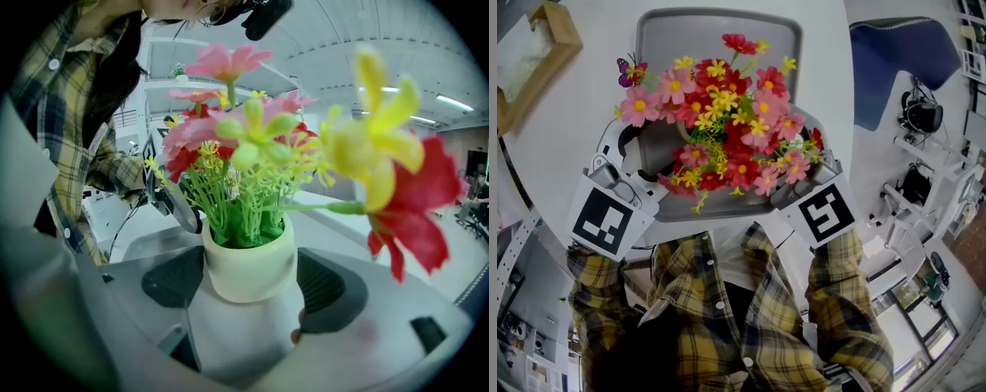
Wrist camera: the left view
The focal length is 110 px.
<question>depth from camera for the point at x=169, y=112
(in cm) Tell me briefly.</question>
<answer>The point at x=169, y=112 is at a depth of 101.0 cm.</answer>
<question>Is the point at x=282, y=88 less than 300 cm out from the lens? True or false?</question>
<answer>true</answer>
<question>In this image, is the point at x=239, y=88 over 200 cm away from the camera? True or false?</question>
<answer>false</answer>
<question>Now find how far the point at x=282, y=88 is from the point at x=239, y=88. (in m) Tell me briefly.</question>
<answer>Measured in 3D, the distance from the point at x=239, y=88 to the point at x=282, y=88 is 1.236 m.</answer>
